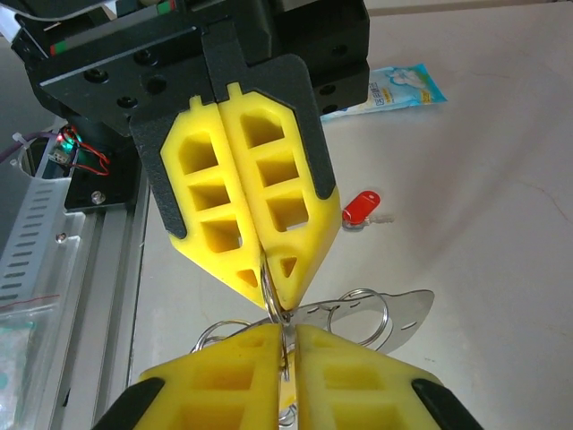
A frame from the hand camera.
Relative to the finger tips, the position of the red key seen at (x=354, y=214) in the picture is higher.
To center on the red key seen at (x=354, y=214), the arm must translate right.
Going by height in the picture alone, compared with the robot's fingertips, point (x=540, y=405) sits lower.
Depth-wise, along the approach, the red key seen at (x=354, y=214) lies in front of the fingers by 24.0 cm.
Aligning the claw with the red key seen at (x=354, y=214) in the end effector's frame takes 6.5 cm to the right and 8.2 cm down.
